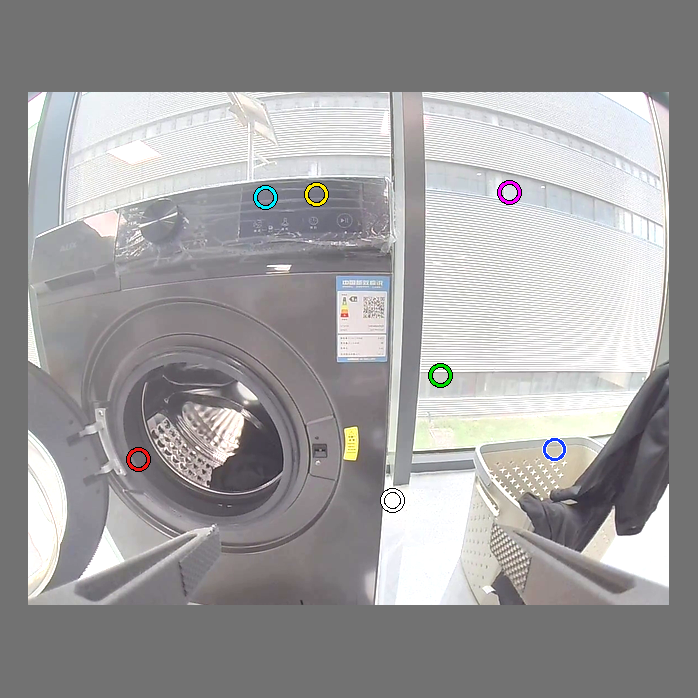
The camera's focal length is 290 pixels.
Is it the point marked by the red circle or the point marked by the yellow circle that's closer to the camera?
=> the point marked by the yellow circle
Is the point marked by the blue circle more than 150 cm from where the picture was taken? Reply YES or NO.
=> NO
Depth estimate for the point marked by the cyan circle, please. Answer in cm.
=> 33.7 cm
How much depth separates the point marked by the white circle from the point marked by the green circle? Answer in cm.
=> 15.3 cm
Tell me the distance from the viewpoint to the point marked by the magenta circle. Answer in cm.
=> 92.6 cm
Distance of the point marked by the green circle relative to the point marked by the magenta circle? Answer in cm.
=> 74.2 cm
